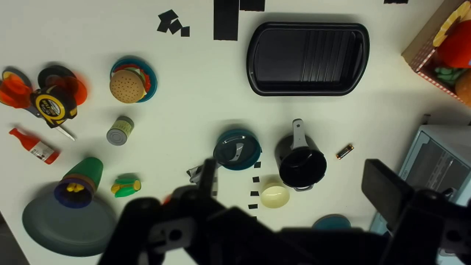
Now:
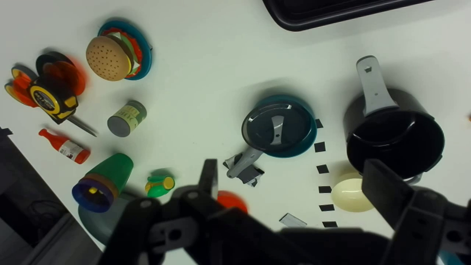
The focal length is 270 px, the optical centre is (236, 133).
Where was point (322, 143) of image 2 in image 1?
[259, 162]
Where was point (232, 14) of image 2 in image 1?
[223, 75]
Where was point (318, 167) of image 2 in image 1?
[253, 178]
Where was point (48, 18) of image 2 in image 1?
[69, 42]
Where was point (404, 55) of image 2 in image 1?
[311, 118]
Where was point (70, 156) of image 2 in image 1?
[41, 156]
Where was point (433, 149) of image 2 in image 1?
[320, 171]
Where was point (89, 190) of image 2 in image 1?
[67, 188]
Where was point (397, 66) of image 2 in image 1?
[307, 123]
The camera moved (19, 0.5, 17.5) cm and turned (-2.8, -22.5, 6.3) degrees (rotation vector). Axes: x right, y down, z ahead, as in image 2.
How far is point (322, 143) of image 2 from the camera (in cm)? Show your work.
In image 1: (259, 162)
Lens distortion: small
With the camera's turn undone = (259, 162) rotated by (2.8, 22.5, -6.3) degrees = (378, 142)
Disparity in x = 378 − 322 = 56 px
Pixels from centre = 378 − 236 = 142 px
Depth = (focal length × move right − pixels from centre × move ahead) / disparity = (270 × 19 − 142 × 17.5) / 56 = (5130 − 2485) / 56 = 2645 / 56 = 47.2 cm
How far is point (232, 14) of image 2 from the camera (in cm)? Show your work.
In image 1: (223, 75)
Lens distortion: small
With the camera's turn undone = (223, 75) rotated by (2.8, 22.5, -6.3) degrees = (325, 53)
Disparity in x = 325 − 232 = 93 px
Pixels from centre = 325 − 236 = 89 px
Depth = (focal length × move right − pixels from centre × move ahead) / disparity = (270 × 19 − 89 × 17.5) / 93 = (5130 − 1557.5) / 93 = 3572.5 / 93 = 38.4 cm
